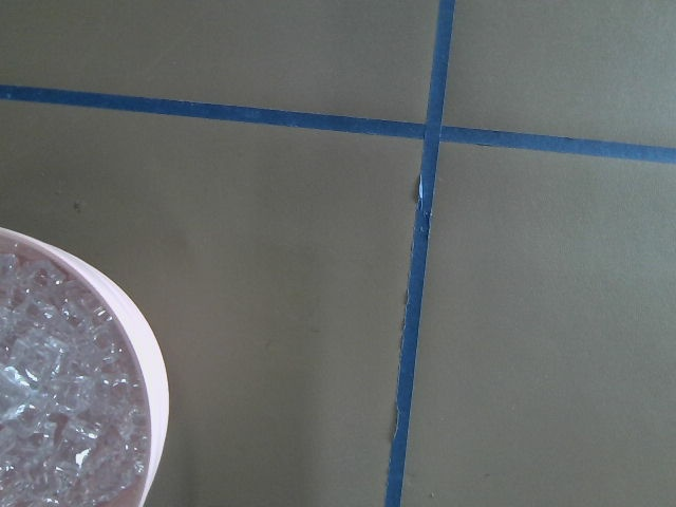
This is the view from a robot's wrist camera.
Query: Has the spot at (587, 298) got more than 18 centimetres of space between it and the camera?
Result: yes
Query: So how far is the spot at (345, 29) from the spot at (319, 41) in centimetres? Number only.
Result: 1.9
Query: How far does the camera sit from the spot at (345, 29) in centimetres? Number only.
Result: 32.5
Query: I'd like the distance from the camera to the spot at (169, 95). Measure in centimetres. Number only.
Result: 32.9
